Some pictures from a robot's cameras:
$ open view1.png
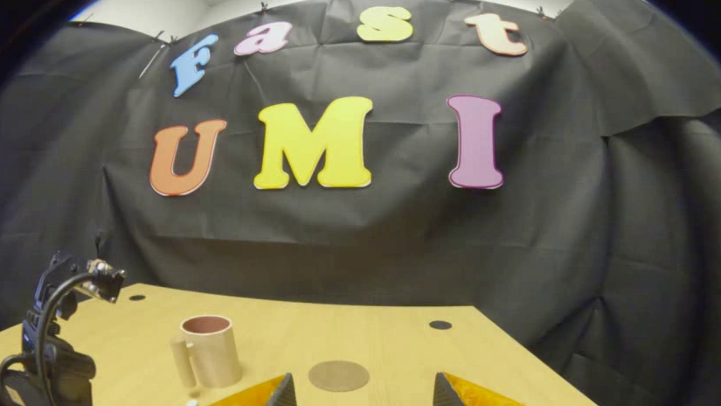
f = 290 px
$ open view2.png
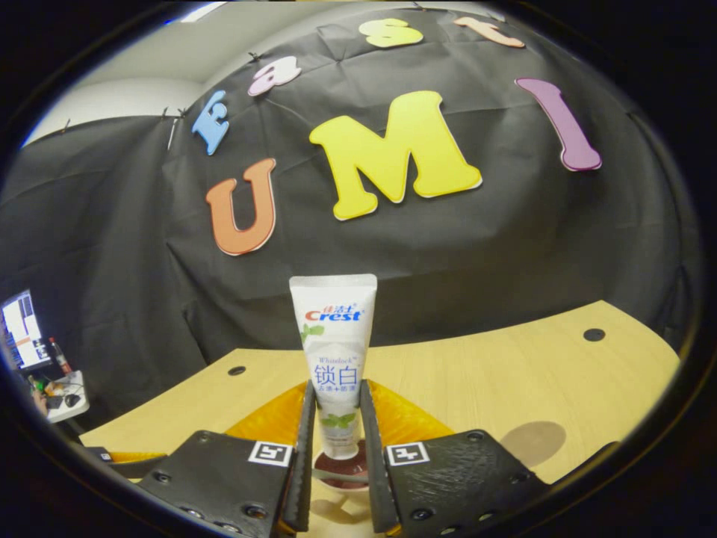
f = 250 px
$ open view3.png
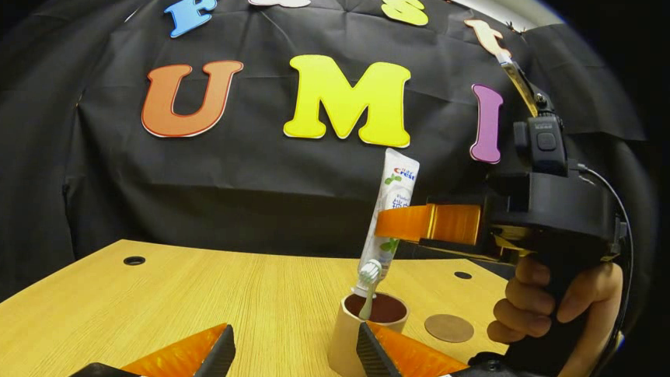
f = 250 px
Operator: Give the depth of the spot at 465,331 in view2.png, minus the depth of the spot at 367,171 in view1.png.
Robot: -9.8 in
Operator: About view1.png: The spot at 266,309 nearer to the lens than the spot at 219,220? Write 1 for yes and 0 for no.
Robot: 1
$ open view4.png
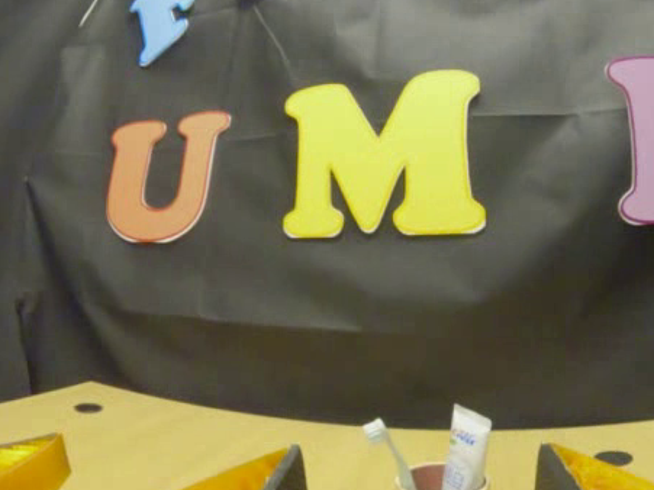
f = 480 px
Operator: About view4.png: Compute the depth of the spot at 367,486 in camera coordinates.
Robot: 18.7 in
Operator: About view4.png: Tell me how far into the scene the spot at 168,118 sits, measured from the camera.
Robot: 37.9 in
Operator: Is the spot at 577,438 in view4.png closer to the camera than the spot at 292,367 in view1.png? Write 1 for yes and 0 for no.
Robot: 0
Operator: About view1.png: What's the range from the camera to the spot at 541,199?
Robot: 25.7 in
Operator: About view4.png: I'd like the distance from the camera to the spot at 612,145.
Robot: 23.1 in
